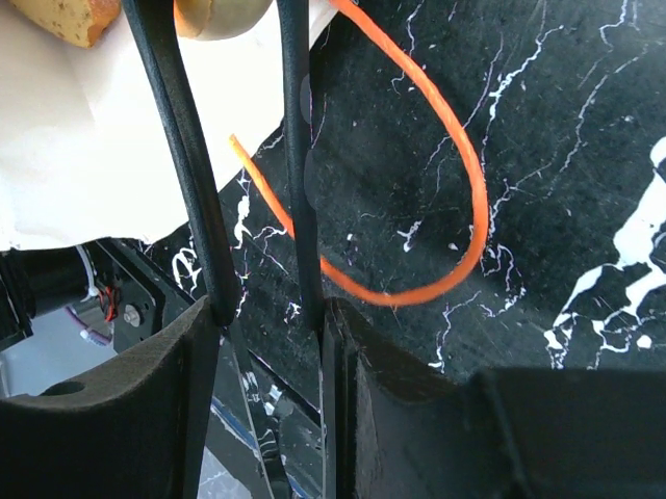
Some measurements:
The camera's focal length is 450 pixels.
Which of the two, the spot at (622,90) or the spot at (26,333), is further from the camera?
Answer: the spot at (26,333)
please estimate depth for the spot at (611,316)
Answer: 6.5 inches
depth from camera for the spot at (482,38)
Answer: 6.4 inches
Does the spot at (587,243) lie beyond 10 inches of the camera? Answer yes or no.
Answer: no
